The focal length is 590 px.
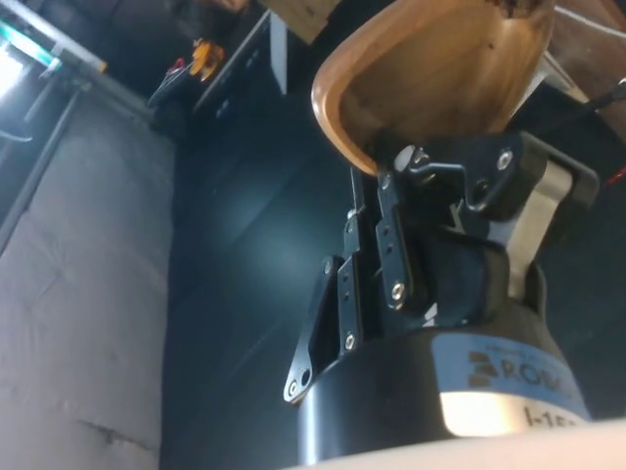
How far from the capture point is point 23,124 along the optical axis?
306.2 cm

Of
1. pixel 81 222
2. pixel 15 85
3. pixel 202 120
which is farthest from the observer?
pixel 202 120

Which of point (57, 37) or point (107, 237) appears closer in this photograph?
point (107, 237)

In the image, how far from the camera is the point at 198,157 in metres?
3.87

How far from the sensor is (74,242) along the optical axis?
8.300 feet

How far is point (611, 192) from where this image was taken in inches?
51.81

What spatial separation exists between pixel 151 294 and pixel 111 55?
89.25 inches

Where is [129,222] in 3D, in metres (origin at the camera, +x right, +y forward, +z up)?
(-0.942, 3.031, 0.114)

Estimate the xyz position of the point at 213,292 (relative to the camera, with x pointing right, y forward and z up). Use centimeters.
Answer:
(-44.6, 261.3, -20.7)

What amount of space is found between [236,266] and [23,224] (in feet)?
2.81

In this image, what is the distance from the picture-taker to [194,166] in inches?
149.81

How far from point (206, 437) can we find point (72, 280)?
2.737ft

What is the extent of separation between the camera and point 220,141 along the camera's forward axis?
147.18 inches

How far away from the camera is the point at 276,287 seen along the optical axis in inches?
90.95

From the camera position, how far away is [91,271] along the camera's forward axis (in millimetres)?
2458

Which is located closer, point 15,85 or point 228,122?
point 15,85

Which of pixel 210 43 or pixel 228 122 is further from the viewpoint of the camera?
pixel 228 122

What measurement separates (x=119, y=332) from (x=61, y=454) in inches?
26.58

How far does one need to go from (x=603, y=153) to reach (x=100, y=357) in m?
1.70

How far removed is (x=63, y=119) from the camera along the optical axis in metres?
3.36

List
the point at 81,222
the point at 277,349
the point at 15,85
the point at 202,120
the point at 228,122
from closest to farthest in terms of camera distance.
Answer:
the point at 277,349
the point at 81,222
the point at 15,85
the point at 228,122
the point at 202,120

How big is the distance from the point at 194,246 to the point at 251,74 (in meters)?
1.51

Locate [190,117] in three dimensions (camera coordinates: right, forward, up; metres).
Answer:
(-0.934, 4.460, 0.950)
